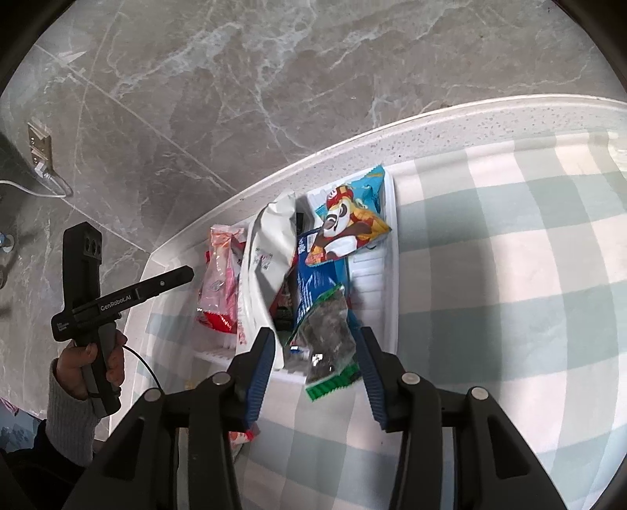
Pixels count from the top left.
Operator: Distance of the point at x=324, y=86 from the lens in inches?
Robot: Around 6.6 inches.
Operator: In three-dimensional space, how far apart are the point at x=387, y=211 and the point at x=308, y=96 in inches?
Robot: Around 5.1 inches.
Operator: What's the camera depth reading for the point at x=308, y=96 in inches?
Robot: Around 7.0 inches.
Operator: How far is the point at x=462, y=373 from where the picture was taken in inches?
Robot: Around 5.0 inches.
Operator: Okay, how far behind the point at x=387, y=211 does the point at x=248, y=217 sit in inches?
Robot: Around 6.2 inches.
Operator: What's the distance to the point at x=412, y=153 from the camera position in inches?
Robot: Around 7.9 inches.
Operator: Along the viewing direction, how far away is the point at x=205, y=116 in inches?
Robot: Around 7.9 inches.
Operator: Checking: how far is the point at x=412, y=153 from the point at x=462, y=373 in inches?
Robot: Around 7.7 inches.
